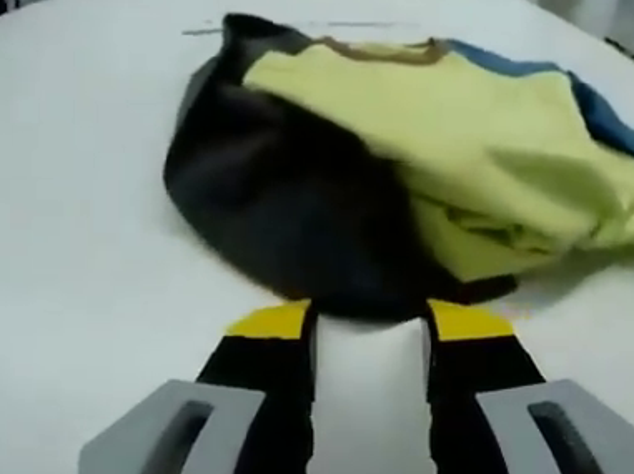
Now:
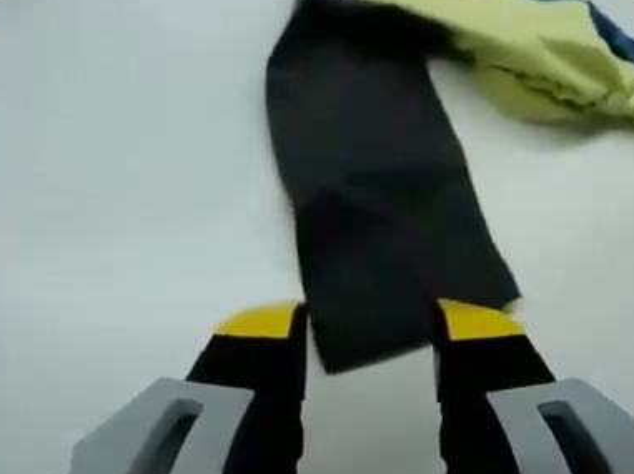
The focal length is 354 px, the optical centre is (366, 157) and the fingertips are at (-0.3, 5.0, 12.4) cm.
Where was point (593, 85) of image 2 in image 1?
[574, 220]
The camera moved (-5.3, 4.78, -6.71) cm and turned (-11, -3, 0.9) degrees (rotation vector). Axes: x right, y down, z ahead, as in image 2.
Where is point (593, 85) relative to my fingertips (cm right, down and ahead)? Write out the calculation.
In image 1: (574, 220)
Lens distortion: too large to triangulate
Depth by eye: about 19.4 cm
Right of the camera: about 14.9 cm
Down from the camera: about -4.7 cm
From the fingertips = (right, down, depth) - fingertips = (14.9, -4.7, 19.4) - (-0.3, 5.0, 12.4) = (15.2, -9.7, 7.0) cm
If I closed now, would that point be between the fingertips? no
